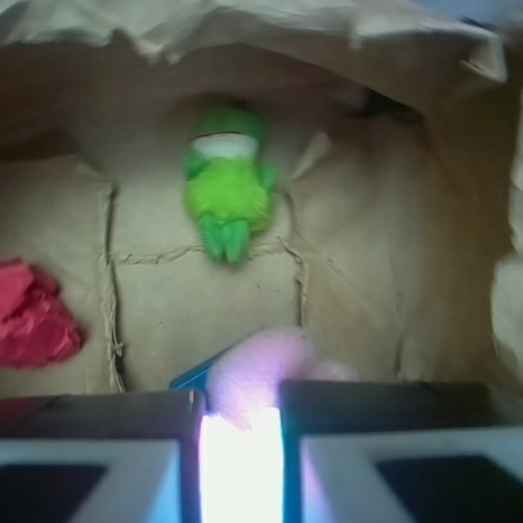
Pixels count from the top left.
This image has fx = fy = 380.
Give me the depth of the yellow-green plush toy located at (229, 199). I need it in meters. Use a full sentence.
The yellow-green plush toy located at (229, 199) has a depth from the camera of 0.183 meters.
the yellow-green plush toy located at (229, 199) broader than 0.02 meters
yes
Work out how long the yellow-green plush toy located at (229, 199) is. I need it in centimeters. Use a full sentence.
The estimate for the length of the yellow-green plush toy located at (229, 199) is 7.5 centimeters.
